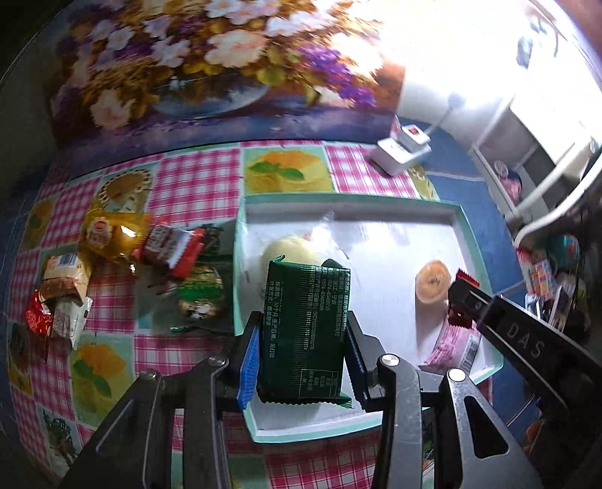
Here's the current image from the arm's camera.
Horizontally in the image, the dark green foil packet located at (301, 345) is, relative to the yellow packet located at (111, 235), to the right.
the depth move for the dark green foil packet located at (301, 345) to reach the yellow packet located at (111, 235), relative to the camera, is farther
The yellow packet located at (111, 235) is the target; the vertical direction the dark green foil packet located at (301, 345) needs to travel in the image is up.
